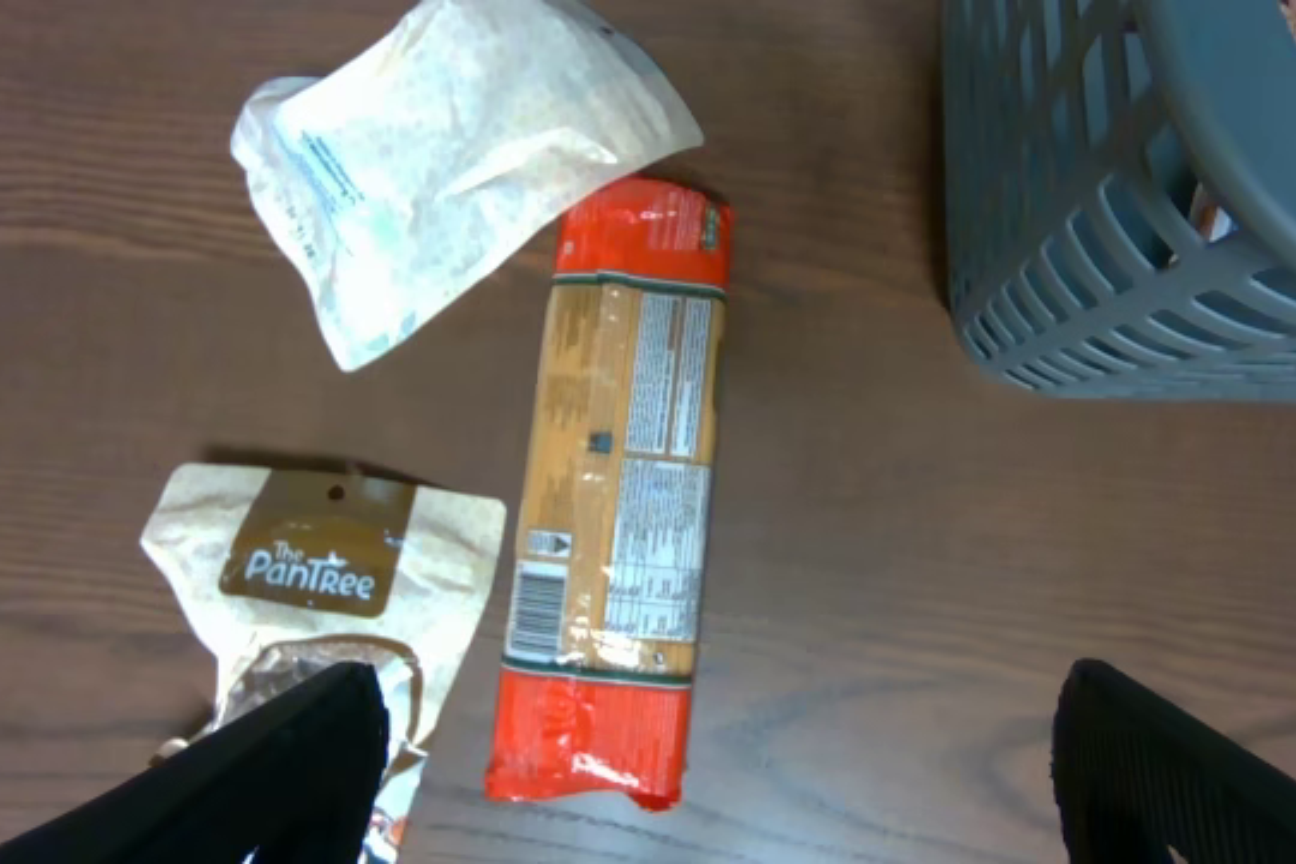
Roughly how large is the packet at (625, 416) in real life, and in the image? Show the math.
Physical size ≈ 27.9 cm
Edge pixels: (583, 791), (652, 181)
Size in the image = √((652 - 583)² + (791 - 181)²) = 614 px
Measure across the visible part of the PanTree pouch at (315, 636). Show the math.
Physical size ≈ 12.8 cm
Edge pixels: (173, 586), (451, 685)
Size in the image = √((451 - 173)² + (685 - 586)²) = 295 px
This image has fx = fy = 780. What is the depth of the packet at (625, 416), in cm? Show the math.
Distance from the camera = focal length · physical size / size in the image = 780 · 27.9 / 614 = 35.4 cm
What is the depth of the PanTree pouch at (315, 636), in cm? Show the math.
Distance from the camera = focal length · physical size / size in the image = 780 · 12.8 / 295 = 33.8 cm
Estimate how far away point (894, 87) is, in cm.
40.8
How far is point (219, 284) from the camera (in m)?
0.400
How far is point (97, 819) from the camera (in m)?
0.061
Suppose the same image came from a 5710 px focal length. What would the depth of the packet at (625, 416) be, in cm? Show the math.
Distance from the camera = focal length · physical size / size in the image = 5710 · 27.9 / 614 = 259.5 cm
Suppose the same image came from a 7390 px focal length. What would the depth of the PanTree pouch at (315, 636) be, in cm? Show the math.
Distance from the camera = focal length · physical size / size in the image = 7390 · 12.8 / 295 = 320.7 cm
